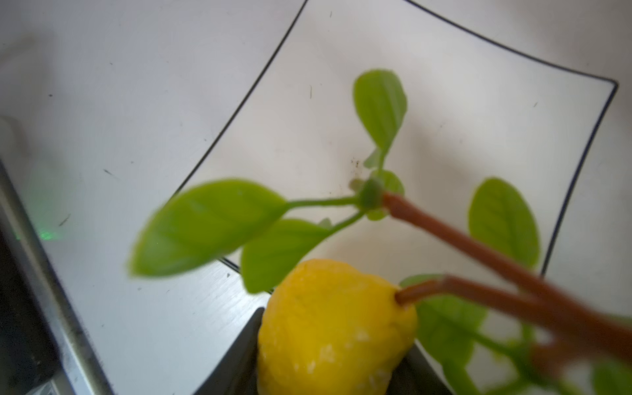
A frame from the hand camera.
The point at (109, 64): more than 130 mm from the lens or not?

yep

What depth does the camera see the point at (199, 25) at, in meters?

0.184 m.

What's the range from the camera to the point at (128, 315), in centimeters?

The depth is 14.5 cm.

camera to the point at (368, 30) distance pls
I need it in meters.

Looks like 0.163 m.

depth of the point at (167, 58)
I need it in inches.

Estimated at 7.0 in.

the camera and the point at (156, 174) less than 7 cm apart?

nope

